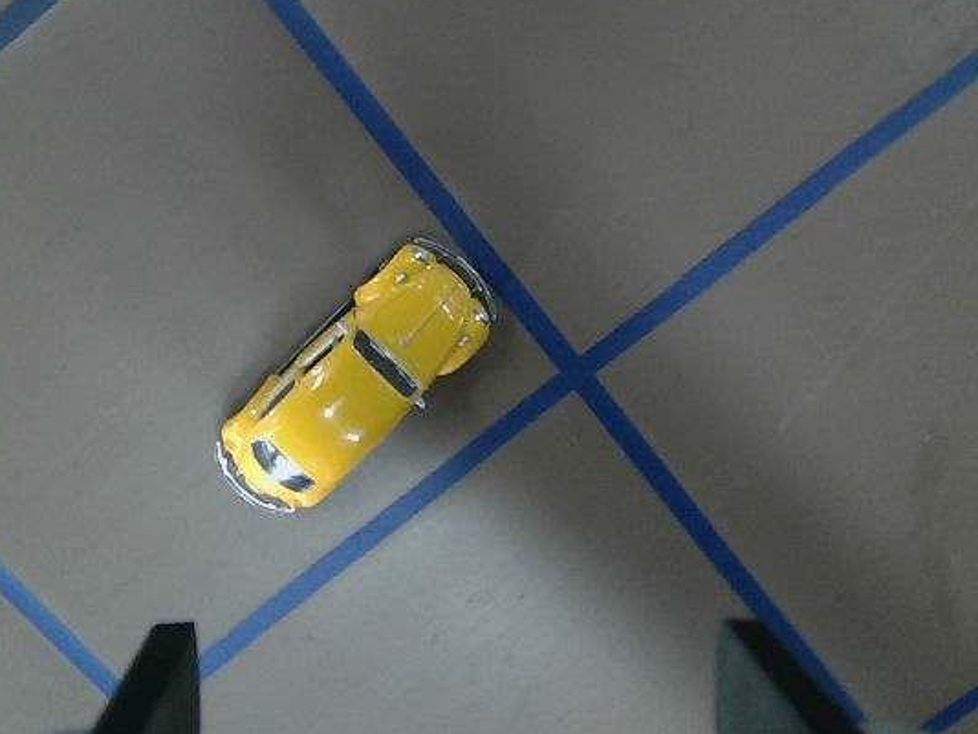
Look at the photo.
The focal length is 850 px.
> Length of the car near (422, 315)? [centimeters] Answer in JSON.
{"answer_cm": 13.3}
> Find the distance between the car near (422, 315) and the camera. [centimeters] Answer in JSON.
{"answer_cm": 31.1}
